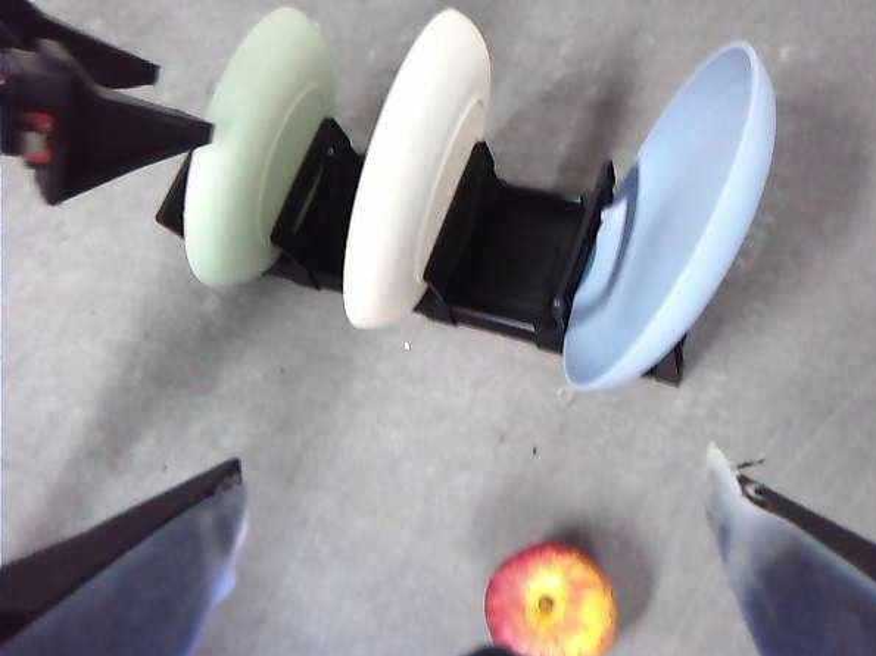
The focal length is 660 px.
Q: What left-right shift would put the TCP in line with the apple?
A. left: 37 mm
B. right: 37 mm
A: B. right: 37 mm
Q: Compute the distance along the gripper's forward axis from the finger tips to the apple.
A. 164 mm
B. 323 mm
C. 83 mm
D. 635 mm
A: A. 164 mm
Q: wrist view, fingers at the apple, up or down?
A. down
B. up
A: A. down
